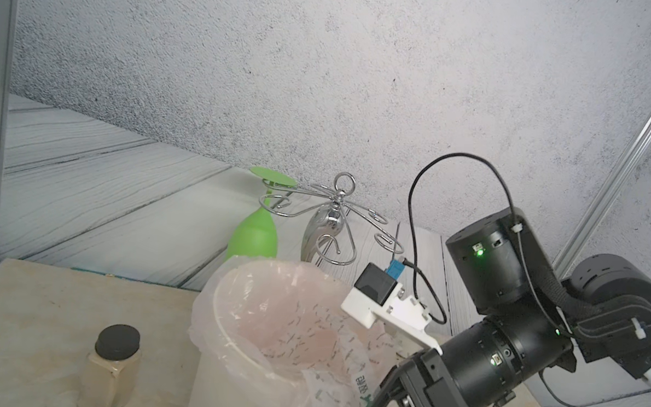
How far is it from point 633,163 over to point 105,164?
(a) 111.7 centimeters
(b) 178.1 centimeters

a

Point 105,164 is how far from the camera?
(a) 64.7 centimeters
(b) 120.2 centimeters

a

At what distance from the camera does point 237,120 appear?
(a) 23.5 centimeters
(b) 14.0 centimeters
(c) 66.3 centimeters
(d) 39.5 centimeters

c

